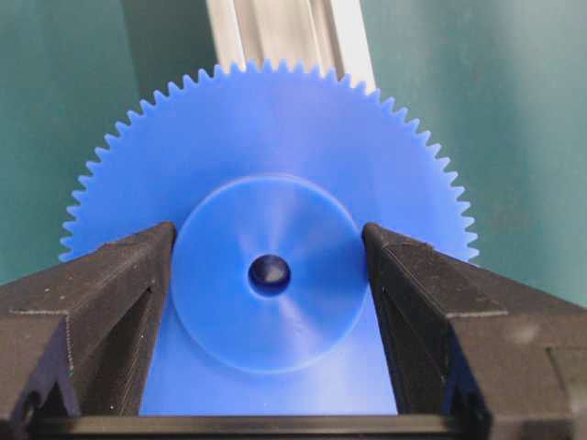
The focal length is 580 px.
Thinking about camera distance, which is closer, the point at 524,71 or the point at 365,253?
the point at 365,253

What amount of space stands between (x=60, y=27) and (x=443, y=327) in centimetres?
26.6

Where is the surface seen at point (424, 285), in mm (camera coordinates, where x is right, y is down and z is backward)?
(27, 13, -112)

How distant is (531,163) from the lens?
0.252 m

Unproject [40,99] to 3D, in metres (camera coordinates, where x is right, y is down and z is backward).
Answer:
(-0.122, -0.059, -0.294)

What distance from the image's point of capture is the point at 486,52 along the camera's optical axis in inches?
10.02

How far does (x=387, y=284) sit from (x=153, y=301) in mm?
59

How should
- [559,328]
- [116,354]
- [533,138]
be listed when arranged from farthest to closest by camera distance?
1. [533,138]
2. [116,354]
3. [559,328]

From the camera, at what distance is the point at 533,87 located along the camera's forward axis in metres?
0.251

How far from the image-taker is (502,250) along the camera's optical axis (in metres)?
0.255

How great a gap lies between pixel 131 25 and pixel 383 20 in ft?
0.398

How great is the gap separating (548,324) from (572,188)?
0.588ft

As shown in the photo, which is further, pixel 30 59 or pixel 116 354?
pixel 30 59

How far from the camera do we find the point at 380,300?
0.148 m

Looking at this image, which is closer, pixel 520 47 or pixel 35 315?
pixel 35 315

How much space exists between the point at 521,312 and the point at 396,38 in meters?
0.191

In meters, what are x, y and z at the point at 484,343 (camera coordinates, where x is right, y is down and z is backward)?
(0.031, 0.020, -0.090)

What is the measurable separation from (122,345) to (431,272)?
0.072 meters

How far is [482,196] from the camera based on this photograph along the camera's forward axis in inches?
10.09

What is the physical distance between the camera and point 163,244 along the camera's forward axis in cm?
15.3

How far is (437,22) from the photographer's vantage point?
0.258 meters

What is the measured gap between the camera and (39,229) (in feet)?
0.971

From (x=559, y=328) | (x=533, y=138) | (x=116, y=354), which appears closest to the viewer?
(x=559, y=328)
